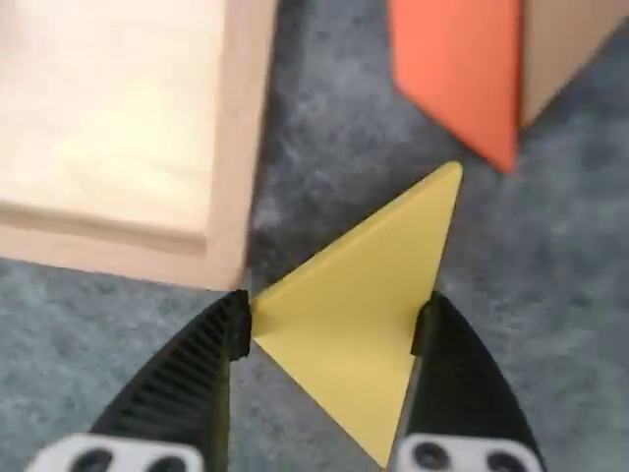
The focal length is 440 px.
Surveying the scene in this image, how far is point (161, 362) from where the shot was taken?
0.095 metres

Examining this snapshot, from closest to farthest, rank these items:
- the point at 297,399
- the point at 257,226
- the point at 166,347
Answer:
the point at 166,347 < the point at 257,226 < the point at 297,399

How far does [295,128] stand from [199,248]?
4.1 cm

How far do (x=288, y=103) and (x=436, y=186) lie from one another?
0.042 m

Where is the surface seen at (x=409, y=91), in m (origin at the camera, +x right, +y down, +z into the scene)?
(0.019, -0.032, 0.099)

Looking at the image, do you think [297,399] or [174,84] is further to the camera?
[297,399]

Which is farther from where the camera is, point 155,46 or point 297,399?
point 297,399

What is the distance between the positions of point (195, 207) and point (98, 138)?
1.14 inches

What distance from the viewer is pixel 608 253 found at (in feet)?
0.414

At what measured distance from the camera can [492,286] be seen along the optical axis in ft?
0.429

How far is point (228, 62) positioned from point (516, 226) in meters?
0.086

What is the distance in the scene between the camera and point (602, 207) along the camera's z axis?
121 millimetres

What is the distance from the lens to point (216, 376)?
0.300 ft

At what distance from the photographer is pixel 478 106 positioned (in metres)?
0.100

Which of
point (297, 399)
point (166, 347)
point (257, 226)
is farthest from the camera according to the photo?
point (297, 399)

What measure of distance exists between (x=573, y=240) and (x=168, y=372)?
110 millimetres

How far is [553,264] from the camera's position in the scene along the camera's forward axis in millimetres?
128

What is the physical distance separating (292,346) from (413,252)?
44mm

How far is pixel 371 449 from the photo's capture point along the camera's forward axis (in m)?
0.150

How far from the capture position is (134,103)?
0.109 metres

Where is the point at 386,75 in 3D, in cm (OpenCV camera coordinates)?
(1.5, -3.9, 10.7)

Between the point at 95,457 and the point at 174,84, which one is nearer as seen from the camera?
the point at 95,457

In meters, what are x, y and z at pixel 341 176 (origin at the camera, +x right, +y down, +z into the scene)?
(0.005, -0.016, 0.117)
